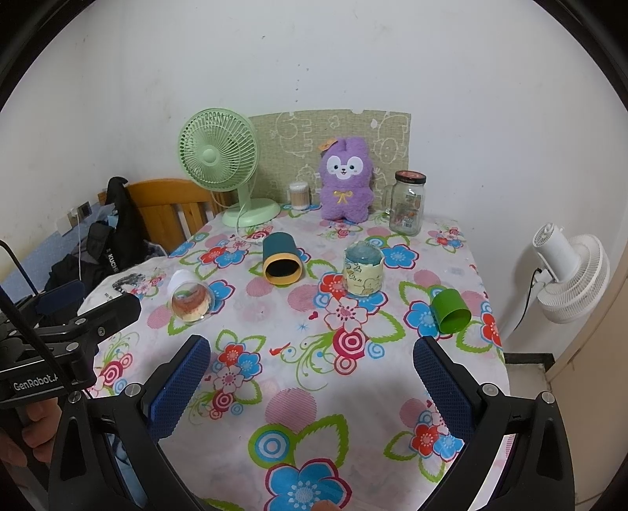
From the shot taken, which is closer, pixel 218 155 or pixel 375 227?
pixel 218 155

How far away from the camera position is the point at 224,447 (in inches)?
7.97

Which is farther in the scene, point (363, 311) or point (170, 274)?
point (170, 274)

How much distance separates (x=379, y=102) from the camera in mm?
495

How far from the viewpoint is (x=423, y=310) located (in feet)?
1.15

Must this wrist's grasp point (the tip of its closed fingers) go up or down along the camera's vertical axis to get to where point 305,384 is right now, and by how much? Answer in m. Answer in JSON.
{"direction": "down", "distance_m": 0.105}

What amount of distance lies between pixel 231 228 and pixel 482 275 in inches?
32.15

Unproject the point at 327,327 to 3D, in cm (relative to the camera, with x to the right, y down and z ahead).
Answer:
(2.2, 8.5, 34.4)

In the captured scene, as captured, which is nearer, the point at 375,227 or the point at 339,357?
the point at 339,357

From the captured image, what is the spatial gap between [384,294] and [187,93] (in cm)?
85.6

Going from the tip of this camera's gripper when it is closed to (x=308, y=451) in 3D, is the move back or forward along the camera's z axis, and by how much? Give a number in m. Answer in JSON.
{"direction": "forward", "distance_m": 0.072}

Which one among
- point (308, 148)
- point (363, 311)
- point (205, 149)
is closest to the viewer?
point (363, 311)

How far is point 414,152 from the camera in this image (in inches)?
21.61

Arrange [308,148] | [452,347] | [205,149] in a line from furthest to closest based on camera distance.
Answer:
[308,148]
[205,149]
[452,347]

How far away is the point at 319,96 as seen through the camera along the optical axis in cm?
52.6

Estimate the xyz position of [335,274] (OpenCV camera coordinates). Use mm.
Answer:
(42, 11, 442)

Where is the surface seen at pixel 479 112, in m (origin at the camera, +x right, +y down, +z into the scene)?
(0.432, -0.405, 0.416)

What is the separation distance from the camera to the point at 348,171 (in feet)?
1.83

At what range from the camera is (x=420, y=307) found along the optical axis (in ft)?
1.17

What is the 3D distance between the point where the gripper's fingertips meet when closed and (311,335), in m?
0.21

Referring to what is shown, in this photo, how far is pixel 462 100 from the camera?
0.41 m

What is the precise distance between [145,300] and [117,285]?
0.979 ft

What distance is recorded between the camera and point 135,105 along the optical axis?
2.046 ft

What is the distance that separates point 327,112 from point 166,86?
0.62m

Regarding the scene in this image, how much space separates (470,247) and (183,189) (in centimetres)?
101.2

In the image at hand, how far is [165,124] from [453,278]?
102.8cm

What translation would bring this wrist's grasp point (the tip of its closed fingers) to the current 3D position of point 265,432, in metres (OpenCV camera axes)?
(-0.054, 0.146, 0.092)
